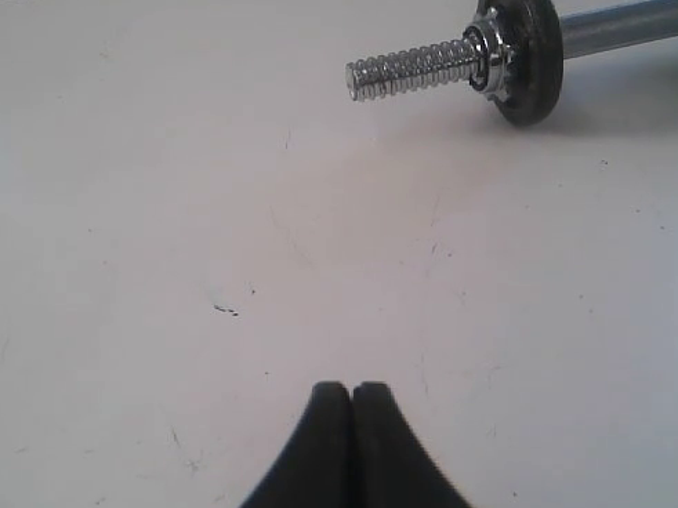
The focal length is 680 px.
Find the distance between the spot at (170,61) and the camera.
About 52.9 centimeters.
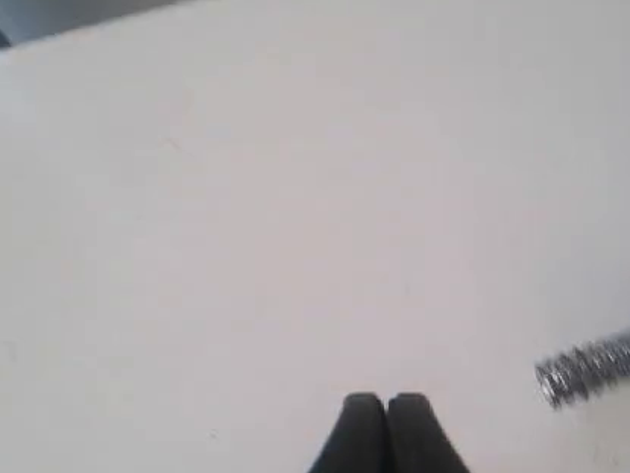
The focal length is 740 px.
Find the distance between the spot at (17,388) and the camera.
About 46.1 centimeters.
